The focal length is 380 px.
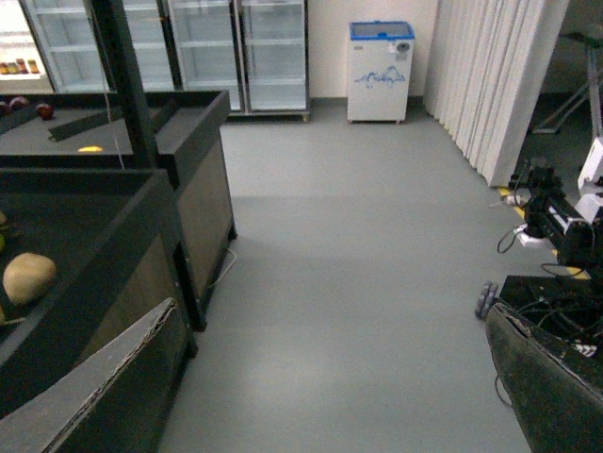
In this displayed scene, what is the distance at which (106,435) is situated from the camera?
7.0cm

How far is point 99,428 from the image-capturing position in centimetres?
6.7

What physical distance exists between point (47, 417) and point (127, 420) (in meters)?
0.018

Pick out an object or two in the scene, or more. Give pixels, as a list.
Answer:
- small freezer (379, 71)
- tan oval fruit (28, 276)
- small yellow fruit (90, 149)

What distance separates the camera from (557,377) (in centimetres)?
7.5

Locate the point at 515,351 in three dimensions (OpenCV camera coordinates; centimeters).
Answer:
(5.0, 2.8, 8.7)

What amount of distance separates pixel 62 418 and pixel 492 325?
9.7 centimetres

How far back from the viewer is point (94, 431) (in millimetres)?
66

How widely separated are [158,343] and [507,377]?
0.084m

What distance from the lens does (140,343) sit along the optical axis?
3.13 inches

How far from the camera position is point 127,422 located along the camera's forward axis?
3.00 inches

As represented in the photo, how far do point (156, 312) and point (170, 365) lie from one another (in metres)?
0.015

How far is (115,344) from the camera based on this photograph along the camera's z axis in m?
0.080

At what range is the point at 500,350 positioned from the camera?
93mm

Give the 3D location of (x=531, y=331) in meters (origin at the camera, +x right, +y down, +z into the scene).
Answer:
(0.052, 0.023, 0.084)
